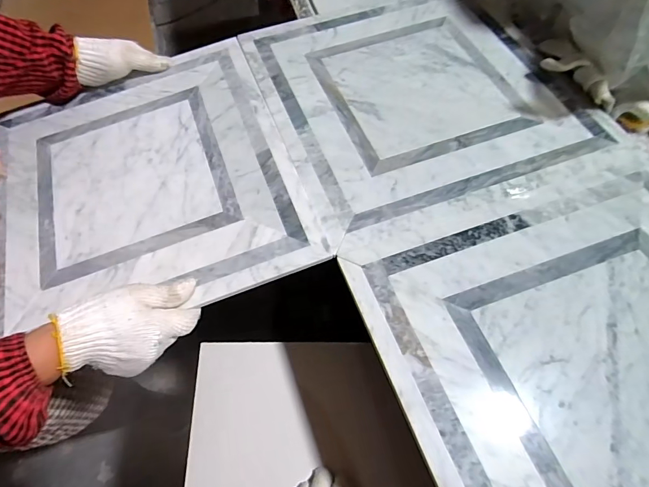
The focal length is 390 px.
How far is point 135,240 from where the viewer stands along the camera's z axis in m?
0.442

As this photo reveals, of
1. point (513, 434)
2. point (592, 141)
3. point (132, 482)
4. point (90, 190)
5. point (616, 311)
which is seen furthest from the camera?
point (132, 482)

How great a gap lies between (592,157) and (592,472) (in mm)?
351

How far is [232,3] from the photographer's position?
6.837ft

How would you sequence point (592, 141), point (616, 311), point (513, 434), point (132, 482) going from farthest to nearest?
point (132, 482)
point (592, 141)
point (616, 311)
point (513, 434)

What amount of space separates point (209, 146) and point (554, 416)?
465 millimetres

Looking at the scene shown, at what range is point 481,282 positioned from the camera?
1.403 feet

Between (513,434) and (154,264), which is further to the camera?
(154,264)

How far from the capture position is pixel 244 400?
540mm

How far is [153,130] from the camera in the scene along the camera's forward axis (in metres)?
0.517

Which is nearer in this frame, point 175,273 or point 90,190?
point 175,273

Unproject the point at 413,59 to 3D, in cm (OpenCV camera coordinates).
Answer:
(12.9, -27.3, 58.4)

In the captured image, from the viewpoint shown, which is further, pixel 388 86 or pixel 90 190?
pixel 388 86

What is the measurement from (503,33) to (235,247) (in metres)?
0.534

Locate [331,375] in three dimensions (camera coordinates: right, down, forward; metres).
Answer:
(0.007, 0.182, 0.562)

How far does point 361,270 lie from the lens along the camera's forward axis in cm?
42.5

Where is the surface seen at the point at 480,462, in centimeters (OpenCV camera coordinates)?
(12.7, 18.1, 35.5)

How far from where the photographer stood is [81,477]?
1029mm

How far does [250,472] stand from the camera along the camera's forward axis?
20.13 inches

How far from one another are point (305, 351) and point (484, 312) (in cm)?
25.8

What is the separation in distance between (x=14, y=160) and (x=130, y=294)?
1.068 feet

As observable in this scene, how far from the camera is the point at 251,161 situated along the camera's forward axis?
488 mm

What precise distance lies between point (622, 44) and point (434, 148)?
0.807 feet
